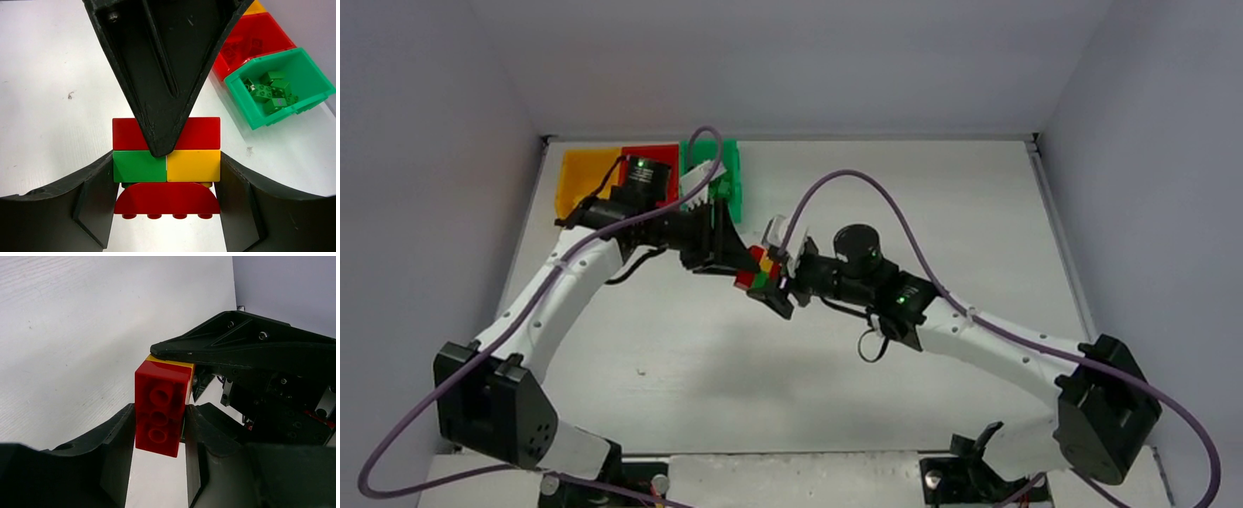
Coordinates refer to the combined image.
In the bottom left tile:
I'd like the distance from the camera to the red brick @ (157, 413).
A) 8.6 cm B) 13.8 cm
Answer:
B
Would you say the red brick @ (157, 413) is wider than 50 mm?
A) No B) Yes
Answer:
A
